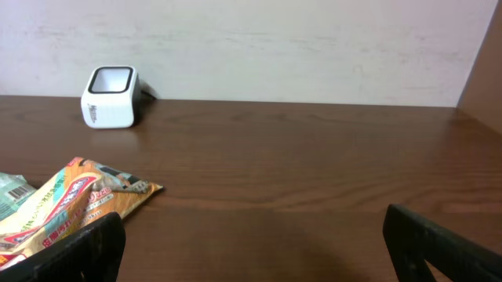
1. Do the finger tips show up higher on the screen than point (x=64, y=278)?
Yes
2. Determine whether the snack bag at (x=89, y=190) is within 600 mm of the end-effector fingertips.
Yes
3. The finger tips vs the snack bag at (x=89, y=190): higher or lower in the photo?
Lower
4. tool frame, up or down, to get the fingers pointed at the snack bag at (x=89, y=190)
Down
